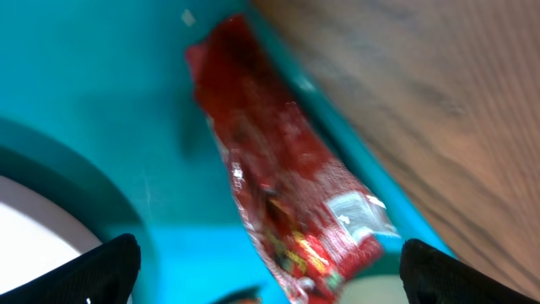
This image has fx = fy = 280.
the 3d offset from hand to the red snack wrapper in hand frame
Reply in plain English.
Estimate: 11 mm to the left, 49 mm up and 34 mm forward.
